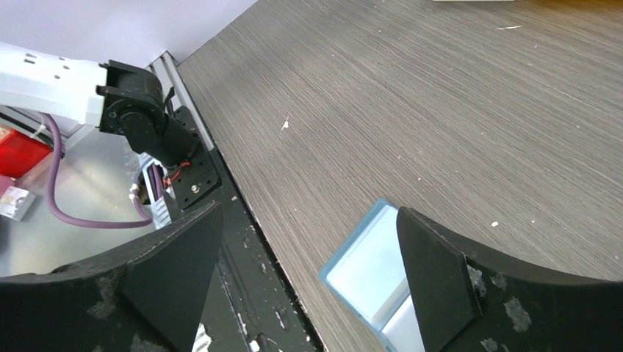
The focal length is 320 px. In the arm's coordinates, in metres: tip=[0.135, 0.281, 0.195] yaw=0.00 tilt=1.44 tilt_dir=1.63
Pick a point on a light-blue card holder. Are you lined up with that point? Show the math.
Light-blue card holder: at (362, 273)
Where the gripper would land if lowered vertically: (385, 285)
Gap right in the picture ≈ -0.020 m
Gap up in the picture ≈ 0.013 m
Picture right, in the arm's axes = (cos(yaw), sin(yaw)) = (cos(0.00), sin(0.00)) = (1.000, 0.000)
Picture up, in the arm's axes = (-sin(yaw), cos(yaw)) = (0.000, 1.000)
Move = gap right * picture right + gap up * picture up = -0.020 * (1.000, 0.000) + 0.013 * (0.000, 1.000) = (-0.020, 0.013) m
New position = tip + move = (0.135, 0.281) + (-0.020, 0.013) = (0.115, 0.294) m
Distance to move = sqrt((-0.020)^2 + 0.013^2) = 0.024 m
Lined up (within 0.02 m)? 0.024 >= 0.02, so no
